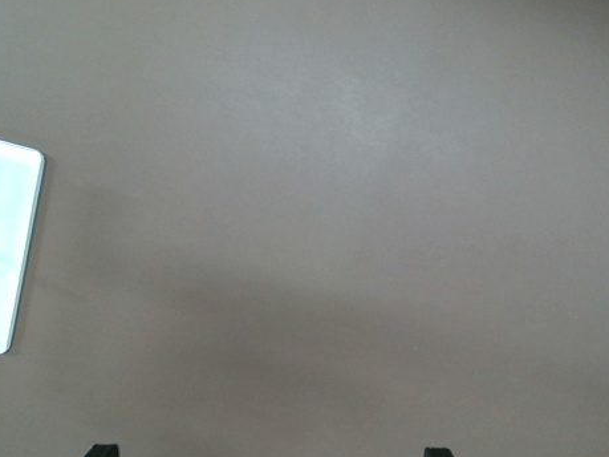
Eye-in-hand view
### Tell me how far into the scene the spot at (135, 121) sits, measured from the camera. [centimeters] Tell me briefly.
Roughly 56.1cm from the viewpoint.

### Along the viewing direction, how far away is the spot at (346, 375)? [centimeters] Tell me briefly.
Roughly 57.4cm.

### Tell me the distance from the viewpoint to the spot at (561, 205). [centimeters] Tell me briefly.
Somewhere near 55.0cm.

